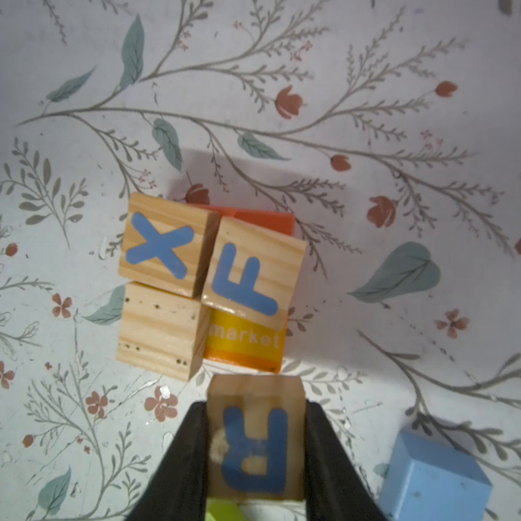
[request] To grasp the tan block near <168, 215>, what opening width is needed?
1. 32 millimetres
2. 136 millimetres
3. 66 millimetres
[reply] 1
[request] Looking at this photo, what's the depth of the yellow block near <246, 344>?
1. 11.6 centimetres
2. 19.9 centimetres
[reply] 1
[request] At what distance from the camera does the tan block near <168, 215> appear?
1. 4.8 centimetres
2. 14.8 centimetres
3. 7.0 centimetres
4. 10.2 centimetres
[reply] 4
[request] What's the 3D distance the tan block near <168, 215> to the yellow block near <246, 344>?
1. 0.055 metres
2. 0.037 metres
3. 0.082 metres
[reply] 1
